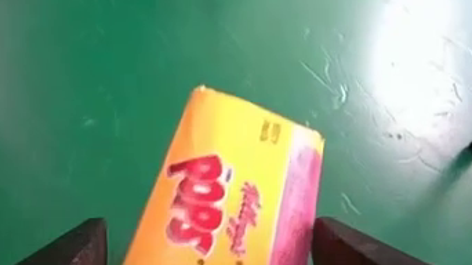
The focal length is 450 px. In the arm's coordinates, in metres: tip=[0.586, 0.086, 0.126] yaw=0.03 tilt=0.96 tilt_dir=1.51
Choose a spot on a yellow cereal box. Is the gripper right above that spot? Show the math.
Yellow cereal box: at (222, 231)
Spot straight below the gripper: (221, 241)
Error right in the picture ≈ -0.002 m
Error up in the picture ≈ -0.003 m
Picture right, in the arm's axes = (cos(yaw), sin(yaw)) = (cos(0.03), sin(0.03)) = (1.000, 0.030)
Picture up, in the arm's axes = (-sin(yaw), cos(yaw)) = (-0.030, 1.000)
Move = error right × picture right + error up × picture up = -0.002 × (1.000, 0.030) + (-0.003) × (-0.030, 1.000) = (-0.002, -0.003) m
New position = tip + move = (0.586, 0.086) + (-0.002, -0.003) = (0.584, 0.083) m
Distance to move = √((-0.002)² + (-0.003)²) = 0.004 m
Lined up (within 0.02 m)? 0.004 < 0.02, so yes
